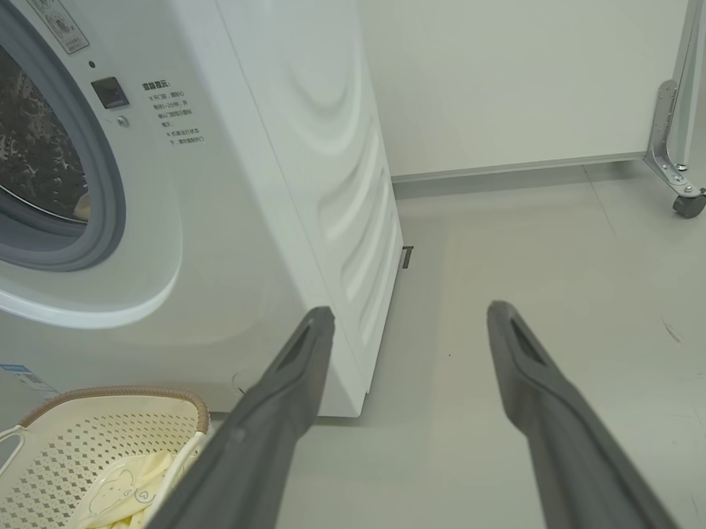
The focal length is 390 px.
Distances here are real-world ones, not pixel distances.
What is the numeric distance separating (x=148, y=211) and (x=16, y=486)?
0.42 metres

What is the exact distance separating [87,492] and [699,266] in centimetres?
102.3

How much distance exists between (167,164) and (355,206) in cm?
26.8

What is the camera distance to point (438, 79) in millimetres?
786

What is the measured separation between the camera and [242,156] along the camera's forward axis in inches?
12.42

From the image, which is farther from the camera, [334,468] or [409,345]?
[409,345]

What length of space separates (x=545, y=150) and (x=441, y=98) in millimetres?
266

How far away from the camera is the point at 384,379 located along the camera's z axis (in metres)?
0.61

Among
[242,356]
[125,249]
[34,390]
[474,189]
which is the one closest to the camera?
[125,249]

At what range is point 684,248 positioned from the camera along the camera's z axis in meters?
0.63

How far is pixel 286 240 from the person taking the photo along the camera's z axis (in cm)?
37.3

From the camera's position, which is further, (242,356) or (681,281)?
(681,281)

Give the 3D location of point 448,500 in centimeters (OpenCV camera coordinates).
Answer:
(11.3, 28.1, 44.9)

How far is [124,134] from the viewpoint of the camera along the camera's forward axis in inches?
13.64

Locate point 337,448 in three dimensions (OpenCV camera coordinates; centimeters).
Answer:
(-2.0, 25.4, 54.5)

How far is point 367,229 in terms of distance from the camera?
0.60m

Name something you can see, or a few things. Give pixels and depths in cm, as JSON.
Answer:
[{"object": "white washing machine", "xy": [264, 181], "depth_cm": 34.3}]

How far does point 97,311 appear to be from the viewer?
1.724ft
